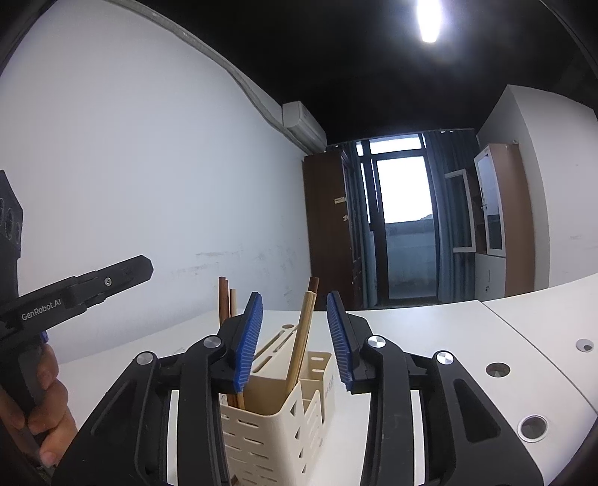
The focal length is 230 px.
> please estimate depth for pixel (x=374, y=251)
315 cm.
> distance camera pixel (x=444, y=211)
256 cm.
> Give me the depth of pixel (x=355, y=377).
7 cm.
> How much distance lies between pixel (x=355, y=377) and pixel (x=374, y=251), point to point?
325 cm.
> Compute the depth of pixel (x=384, y=116) in camera coordinates.
244 cm.
> Of the two, pixel (x=129, y=141) and pixel (x=419, y=98), which is closest to the camera?
Pixel (x=129, y=141).
> Tell me how far into the scene pixel (x=156, y=275) sits, measured from the camera.
81 cm.
